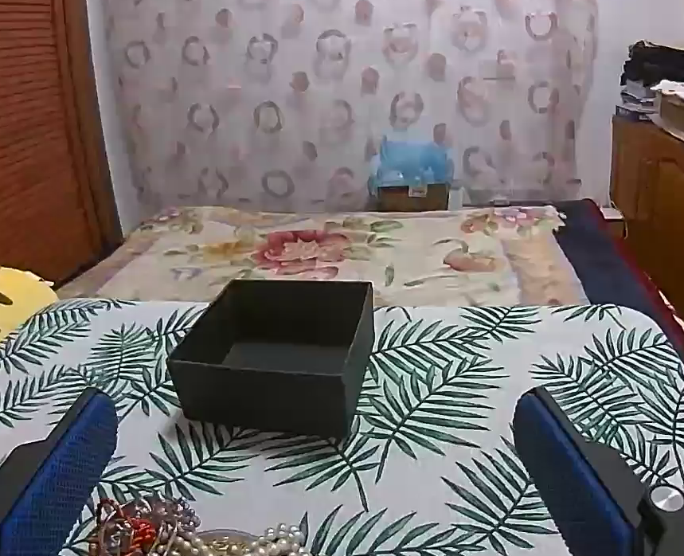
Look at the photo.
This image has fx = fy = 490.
Q1. What's the distance from my viewpoint to the spot at (463, 422)? Tell me briefly.
A1. 1.1 feet, roughly.

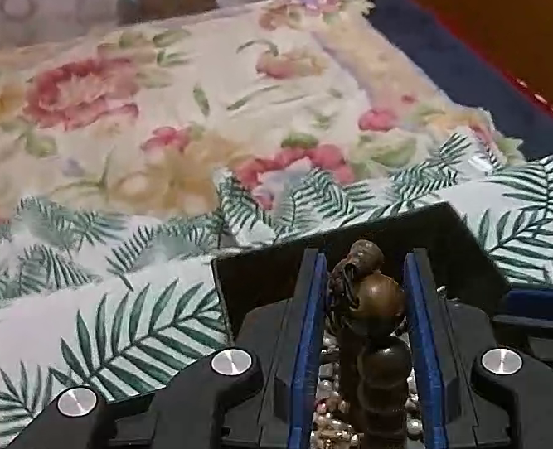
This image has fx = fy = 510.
Q2. What's the distance from my viewpoint to the spot at (190, 282)? Tell me briefly.
A2. 1.0 feet, roughly.

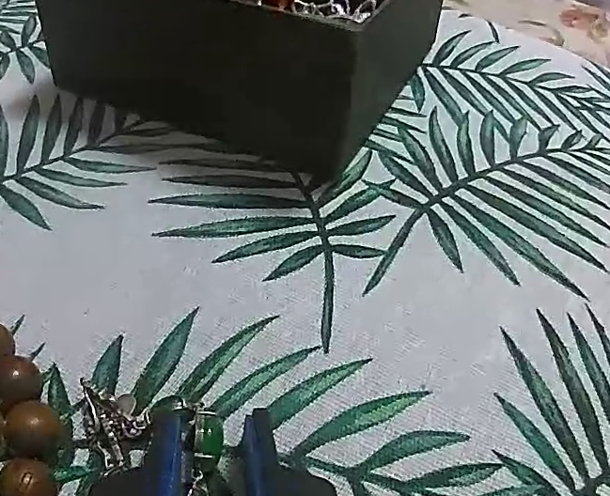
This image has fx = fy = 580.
Q3. What's the distance from my viewpoint to the spot at (523, 391)? Tell me briefly.
A3. 0.5 feet, roughly.

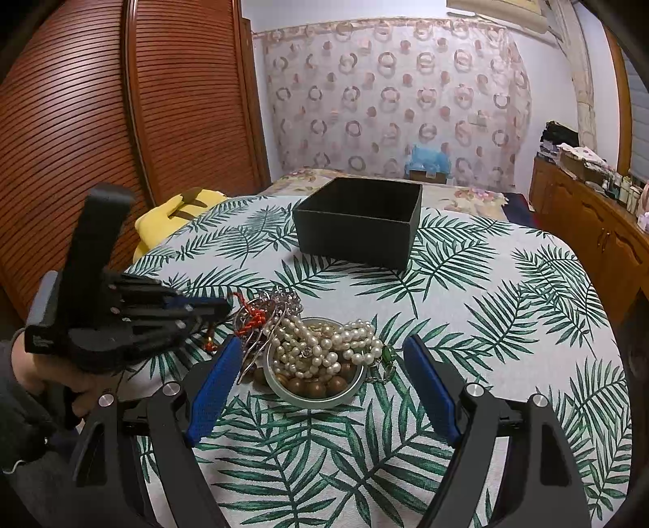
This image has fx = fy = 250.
Q4. What's the distance from my viewpoint to the spot at (390, 413)? Tell me briefly.
A4. 0.5 feet, roughly.

